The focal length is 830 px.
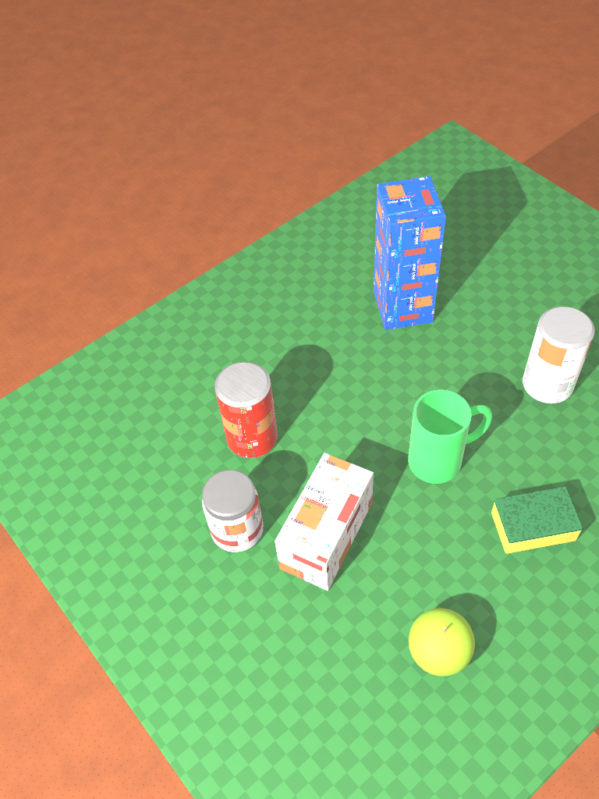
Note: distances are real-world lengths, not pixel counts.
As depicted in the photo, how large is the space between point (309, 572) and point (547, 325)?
40.8 centimetres

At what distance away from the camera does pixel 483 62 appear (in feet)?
10.168

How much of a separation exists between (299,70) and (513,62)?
0.793 meters

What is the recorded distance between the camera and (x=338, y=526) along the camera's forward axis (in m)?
0.914

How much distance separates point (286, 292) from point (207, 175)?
1724mm

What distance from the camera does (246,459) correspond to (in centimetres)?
105.8

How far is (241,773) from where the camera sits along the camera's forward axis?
84.6 cm

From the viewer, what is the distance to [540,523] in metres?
0.950

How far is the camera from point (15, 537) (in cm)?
101.2

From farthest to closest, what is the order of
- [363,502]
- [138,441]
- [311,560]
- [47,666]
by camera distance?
1. [47,666]
2. [138,441]
3. [363,502]
4. [311,560]

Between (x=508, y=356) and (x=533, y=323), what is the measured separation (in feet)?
0.231

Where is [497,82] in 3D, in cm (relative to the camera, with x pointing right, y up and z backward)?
(72.0, 115.0, -302.4)

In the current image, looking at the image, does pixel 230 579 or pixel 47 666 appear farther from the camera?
pixel 47 666

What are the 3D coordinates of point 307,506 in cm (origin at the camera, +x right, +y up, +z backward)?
(0.9, -11.9, -93.0)

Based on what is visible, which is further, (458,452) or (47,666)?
(47,666)

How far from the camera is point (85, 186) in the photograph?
2808mm

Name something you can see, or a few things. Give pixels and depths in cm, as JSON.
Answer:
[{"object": "can", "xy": [558, 354], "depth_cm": 99.9}, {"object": "box", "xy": [407, 251], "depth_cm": 104.8}]

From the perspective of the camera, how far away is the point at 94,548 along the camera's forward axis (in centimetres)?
99.8
